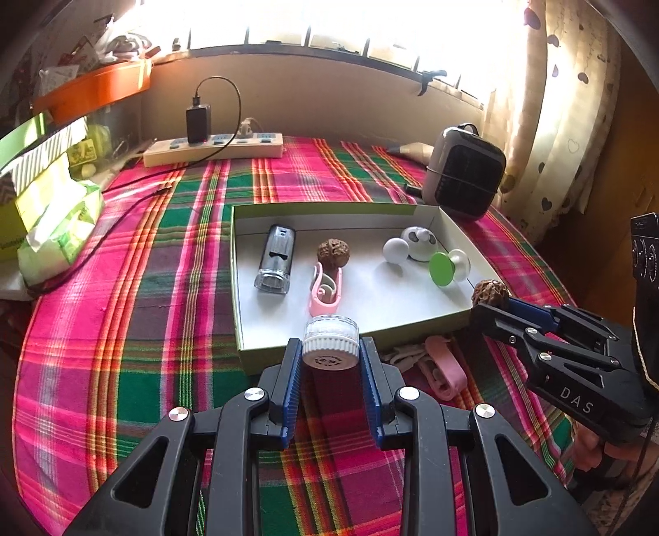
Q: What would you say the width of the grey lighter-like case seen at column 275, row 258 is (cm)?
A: Around 2.4 cm across.
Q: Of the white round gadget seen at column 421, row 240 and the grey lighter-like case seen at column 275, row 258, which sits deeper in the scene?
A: The white round gadget is farther.
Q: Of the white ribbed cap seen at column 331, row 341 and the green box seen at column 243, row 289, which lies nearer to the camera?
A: The white ribbed cap.
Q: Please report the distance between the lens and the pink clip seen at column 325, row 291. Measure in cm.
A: It's 19.4 cm away.
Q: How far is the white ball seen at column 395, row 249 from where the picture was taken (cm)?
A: The white ball seen at column 395, row 249 sits about 23.5 cm away.
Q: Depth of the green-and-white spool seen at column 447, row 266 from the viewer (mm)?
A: 221 mm from the camera.
